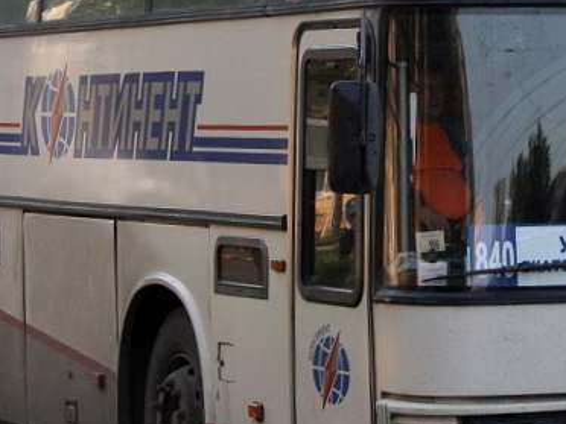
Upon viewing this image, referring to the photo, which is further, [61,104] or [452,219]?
[61,104]

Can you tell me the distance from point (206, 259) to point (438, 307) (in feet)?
6.43

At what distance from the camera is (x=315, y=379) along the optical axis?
8529 mm

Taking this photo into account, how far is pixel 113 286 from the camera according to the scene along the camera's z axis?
10.5 m

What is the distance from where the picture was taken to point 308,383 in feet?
28.2

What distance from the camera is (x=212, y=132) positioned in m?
9.48

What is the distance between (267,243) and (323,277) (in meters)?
0.56

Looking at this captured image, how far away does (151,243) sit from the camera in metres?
10.1

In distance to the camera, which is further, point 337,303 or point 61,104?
point 61,104

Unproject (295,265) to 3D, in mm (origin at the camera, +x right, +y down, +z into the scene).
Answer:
(52, 212, 8632)

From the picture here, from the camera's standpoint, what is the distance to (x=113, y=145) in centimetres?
1051

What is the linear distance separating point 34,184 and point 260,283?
2.80m

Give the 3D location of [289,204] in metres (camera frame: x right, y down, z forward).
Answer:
(0.03, -0.03, 8.72)

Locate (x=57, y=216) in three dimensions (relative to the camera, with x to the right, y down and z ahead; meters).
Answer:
(-1.16, 0.02, 11.16)

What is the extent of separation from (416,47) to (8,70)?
4.38m

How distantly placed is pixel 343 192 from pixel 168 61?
236 centimetres

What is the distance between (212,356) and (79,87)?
2.01m

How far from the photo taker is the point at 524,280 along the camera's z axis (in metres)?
7.82

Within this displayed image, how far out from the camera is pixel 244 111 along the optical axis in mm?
9204

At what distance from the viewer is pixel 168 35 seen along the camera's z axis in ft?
32.6

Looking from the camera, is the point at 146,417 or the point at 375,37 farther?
the point at 146,417
